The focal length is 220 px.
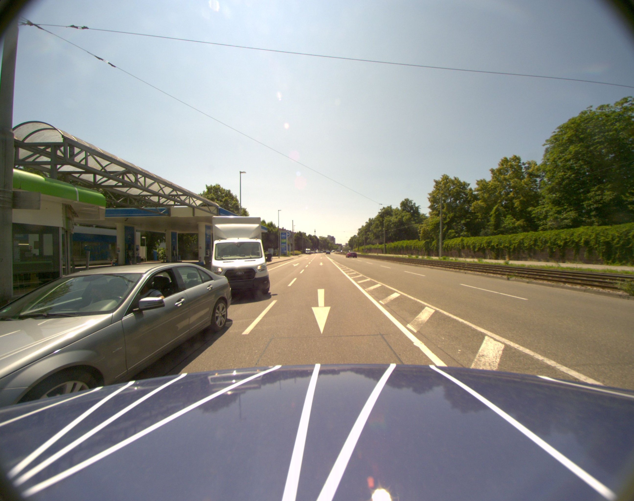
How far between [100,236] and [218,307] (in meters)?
33.7

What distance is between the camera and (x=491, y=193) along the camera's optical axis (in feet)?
117

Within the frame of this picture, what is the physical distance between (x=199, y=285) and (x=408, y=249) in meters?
53.7

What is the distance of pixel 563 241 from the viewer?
19.2 metres

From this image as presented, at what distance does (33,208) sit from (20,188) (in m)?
0.90

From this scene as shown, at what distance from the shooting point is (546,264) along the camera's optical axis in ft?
62.5

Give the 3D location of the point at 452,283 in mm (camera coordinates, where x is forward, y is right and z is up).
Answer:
(10643, 6422, -1449)

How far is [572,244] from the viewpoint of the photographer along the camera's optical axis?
18.6 meters

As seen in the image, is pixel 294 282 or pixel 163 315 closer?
pixel 163 315

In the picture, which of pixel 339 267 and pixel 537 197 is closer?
pixel 339 267

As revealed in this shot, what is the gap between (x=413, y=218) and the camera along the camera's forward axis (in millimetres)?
71083

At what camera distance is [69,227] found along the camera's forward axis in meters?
9.59

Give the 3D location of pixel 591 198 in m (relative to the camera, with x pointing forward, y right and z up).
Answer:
(18.84, 23.14, 4.60)

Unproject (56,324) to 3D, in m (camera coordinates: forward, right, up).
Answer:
(3.11, -3.65, -0.99)

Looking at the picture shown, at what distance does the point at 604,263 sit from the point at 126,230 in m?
43.5

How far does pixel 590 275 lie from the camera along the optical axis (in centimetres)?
1253

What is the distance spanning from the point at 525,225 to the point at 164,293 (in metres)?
43.7

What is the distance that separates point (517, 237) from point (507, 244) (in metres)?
1.22

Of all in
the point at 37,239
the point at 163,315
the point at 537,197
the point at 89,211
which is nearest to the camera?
the point at 163,315

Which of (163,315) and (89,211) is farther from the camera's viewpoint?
(89,211)

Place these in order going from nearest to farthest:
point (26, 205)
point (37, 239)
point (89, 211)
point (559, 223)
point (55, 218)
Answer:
point (26, 205), point (55, 218), point (89, 211), point (37, 239), point (559, 223)

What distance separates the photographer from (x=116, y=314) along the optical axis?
3025 millimetres

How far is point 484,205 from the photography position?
34.7 metres
